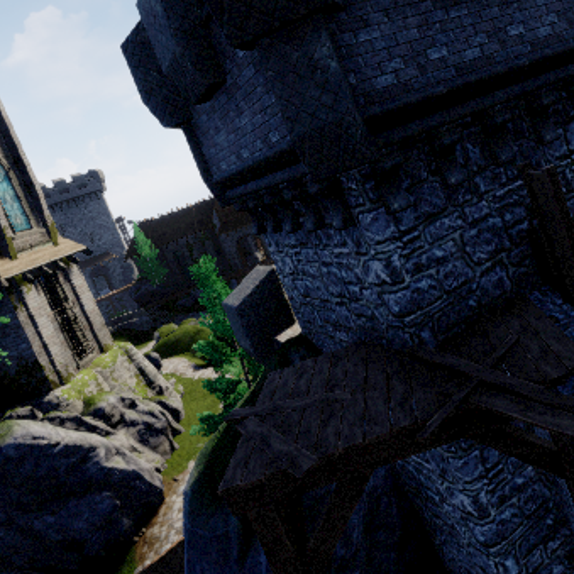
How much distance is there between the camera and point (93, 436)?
24.5 meters

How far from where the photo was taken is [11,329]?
27.5m

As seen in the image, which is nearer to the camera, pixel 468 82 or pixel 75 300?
pixel 468 82

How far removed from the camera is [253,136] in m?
8.02

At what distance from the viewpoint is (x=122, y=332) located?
62911 mm

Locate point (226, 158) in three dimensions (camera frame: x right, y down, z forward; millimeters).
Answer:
(-1030, -2328, 9751)

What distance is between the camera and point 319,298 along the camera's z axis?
32.8 ft

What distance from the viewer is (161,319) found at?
62522 mm

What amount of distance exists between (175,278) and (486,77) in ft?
217

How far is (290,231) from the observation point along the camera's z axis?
9.24 meters

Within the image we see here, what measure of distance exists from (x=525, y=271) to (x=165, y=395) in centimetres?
2880

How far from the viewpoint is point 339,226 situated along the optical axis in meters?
7.35

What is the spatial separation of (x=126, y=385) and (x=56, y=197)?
185 feet

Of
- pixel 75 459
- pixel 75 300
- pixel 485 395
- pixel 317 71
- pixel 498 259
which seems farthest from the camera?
pixel 75 300

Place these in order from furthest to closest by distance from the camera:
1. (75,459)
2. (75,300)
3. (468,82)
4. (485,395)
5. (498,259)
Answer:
(75,300), (75,459), (498,259), (468,82), (485,395)

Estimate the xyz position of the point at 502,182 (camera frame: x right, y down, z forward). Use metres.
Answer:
(3.24, -1.57, 7.60)

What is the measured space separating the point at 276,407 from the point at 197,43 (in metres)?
5.29

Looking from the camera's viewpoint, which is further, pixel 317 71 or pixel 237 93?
pixel 237 93

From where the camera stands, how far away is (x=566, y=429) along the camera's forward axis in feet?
15.0

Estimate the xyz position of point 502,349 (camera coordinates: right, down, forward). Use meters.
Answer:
(2.58, 0.74, 6.27)

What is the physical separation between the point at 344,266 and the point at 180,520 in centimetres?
1997

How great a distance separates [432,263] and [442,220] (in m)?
0.62

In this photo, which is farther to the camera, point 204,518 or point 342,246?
point 204,518
